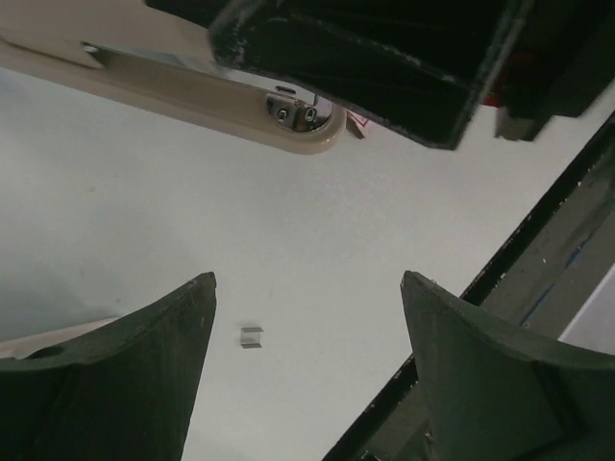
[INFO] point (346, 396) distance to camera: 31.8 cm
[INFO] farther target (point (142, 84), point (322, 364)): point (322, 364)
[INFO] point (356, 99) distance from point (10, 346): 24.1 cm
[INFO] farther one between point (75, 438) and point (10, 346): point (10, 346)
